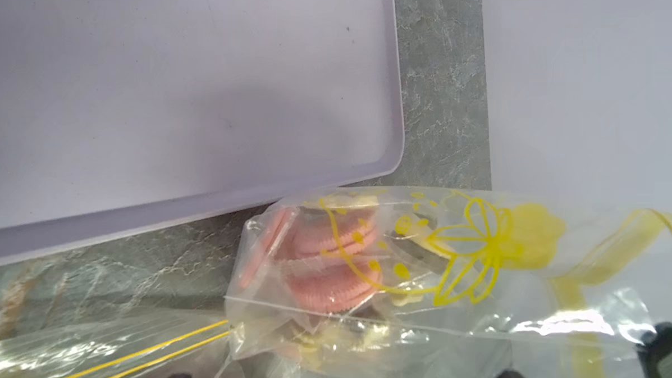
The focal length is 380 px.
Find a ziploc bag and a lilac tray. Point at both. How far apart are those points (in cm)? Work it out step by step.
Ziploc bag: at (423, 289), depth ≈ 15.7 cm
Lilac tray: at (93, 39), depth ≈ 16.8 cm
Offset across the image ≈ 17.6 cm
Depth offset = 16.8 − 15.7 = 1.1 cm
Total distance = √(offset across the image² + depth offset²) = √(17.6² + 1.1²) = 17.6 cm
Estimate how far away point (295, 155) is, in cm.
26.4
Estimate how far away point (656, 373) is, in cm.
12.4
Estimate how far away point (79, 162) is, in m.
0.163
